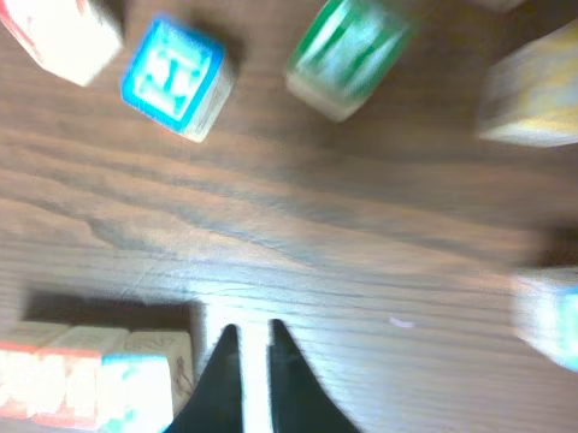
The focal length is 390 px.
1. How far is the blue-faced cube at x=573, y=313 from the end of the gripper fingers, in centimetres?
12.1 centimetres
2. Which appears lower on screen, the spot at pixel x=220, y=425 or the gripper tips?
the spot at pixel x=220, y=425
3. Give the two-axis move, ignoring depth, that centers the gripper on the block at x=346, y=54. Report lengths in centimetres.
3.6 centimetres to the right and 6.5 centimetres up
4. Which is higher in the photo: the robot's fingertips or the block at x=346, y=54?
the block at x=346, y=54
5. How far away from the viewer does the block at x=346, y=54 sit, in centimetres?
14.0 centimetres
